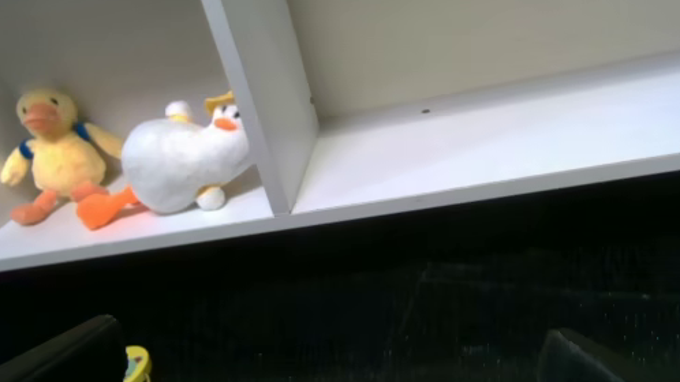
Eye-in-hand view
Operator: To line the hand up with the little yellow rattle drum, how far left or right, and how far up or down?
Robot: 5.9 inches left; 7.9 inches down
Operator: Work out how far left or right the white plush duck at pixel [176, 158] is from the claw.
Robot: 5.0 inches left
Operator: side-to-side offset of the yellow plush duck at pixel [51, 146] from fingertips
Robot: 11.1 inches left
Operator: What depth does the camera see the upright divider at?
Robot: approximately 11.4 inches
Operator: Work out how much the end effector should move sideways and vertically to point at the upright divider.
Robot: 2.4 inches left; 0.3 inches up
